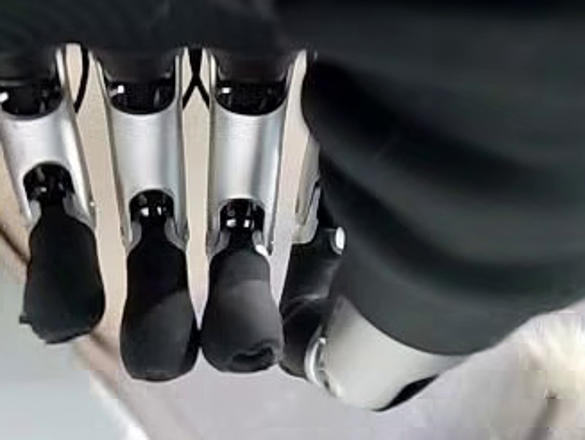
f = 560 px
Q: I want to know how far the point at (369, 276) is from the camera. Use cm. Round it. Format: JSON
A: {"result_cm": 8}
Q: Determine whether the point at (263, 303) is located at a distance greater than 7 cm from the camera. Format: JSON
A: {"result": true}
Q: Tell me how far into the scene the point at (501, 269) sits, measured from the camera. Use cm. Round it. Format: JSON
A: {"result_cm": 7}
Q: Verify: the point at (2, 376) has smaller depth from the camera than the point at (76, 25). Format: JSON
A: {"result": false}
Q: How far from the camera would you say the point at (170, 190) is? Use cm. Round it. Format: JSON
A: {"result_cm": 13}
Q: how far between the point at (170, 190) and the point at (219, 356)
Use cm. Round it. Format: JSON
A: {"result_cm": 4}
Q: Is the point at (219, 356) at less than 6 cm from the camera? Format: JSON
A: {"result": false}
